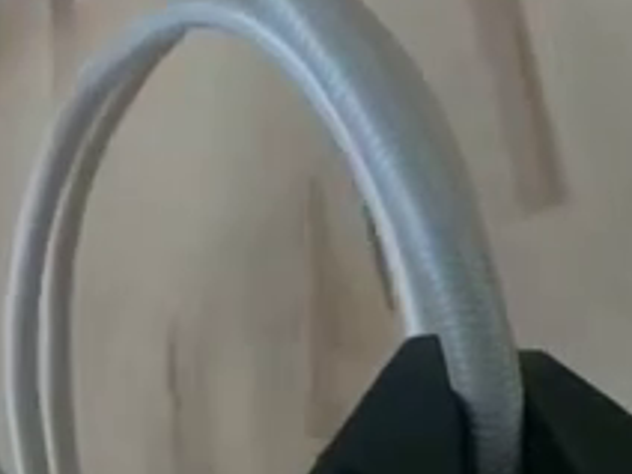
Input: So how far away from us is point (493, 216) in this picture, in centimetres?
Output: About 21.2cm
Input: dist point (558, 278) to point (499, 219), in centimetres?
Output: About 1.9cm
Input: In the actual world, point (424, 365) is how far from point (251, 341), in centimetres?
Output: About 13.2cm
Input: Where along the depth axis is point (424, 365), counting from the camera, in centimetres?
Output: About 9.8cm
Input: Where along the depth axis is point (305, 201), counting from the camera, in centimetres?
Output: About 23.3cm
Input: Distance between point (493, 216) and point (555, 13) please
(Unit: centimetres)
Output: About 5.1cm
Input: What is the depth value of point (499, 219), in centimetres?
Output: About 21.1cm
